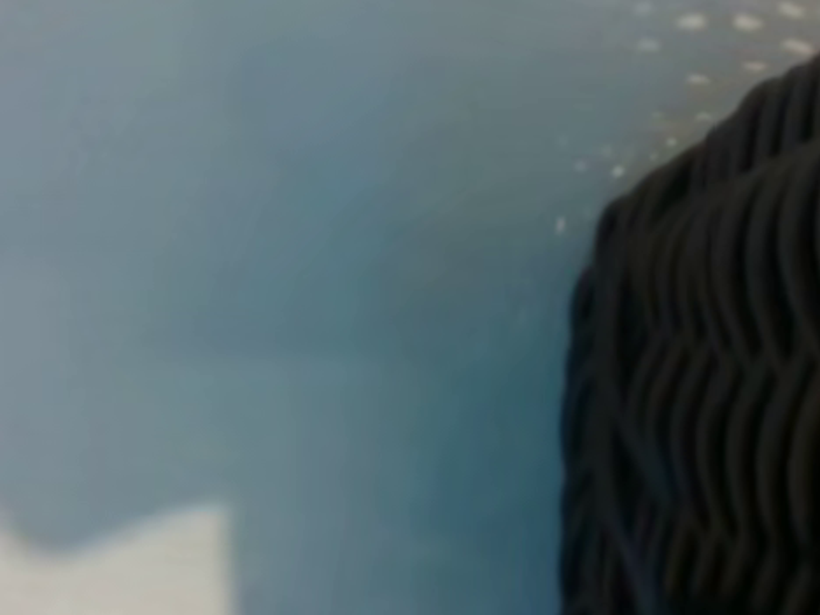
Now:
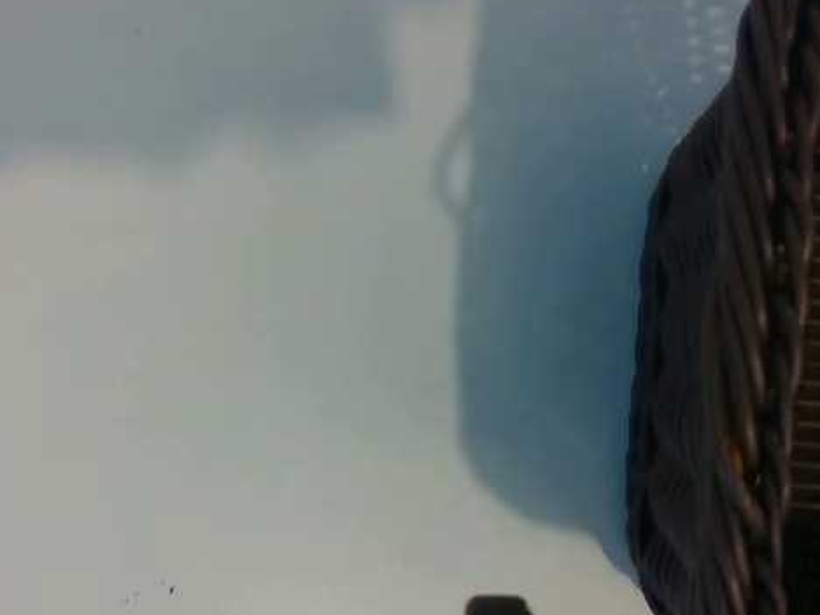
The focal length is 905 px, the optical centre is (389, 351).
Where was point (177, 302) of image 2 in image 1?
out of view
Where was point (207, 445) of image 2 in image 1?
out of view
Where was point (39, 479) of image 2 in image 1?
out of view
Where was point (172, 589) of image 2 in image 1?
out of view
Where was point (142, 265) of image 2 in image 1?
out of view
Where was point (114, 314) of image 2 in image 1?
out of view
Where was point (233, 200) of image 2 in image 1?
out of view
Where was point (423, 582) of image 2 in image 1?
out of view
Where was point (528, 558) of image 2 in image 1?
out of view
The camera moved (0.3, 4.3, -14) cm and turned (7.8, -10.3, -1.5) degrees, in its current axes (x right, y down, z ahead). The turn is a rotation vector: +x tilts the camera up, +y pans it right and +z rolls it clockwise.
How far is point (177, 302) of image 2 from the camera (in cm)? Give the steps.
Match in image 1: out of view, so can't triangulate
Depth: about 21.6 cm
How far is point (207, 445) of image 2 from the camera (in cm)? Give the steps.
Match in image 1: out of view, so can't triangulate
Depth: about 21.9 cm
